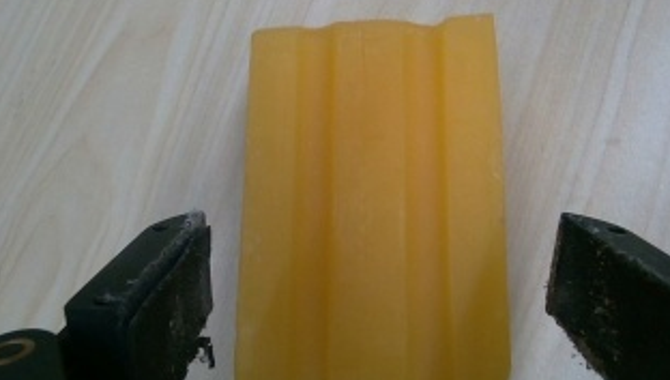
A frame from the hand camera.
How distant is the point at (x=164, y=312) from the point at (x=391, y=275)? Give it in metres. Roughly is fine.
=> 0.06 metres
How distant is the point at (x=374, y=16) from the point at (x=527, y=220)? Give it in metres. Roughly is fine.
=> 0.09 metres
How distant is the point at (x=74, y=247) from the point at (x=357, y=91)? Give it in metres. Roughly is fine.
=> 0.12 metres
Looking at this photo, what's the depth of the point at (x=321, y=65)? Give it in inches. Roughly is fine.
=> 5 inches
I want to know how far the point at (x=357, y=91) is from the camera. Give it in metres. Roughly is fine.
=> 0.13 metres
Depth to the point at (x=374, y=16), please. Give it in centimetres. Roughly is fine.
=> 17 centimetres
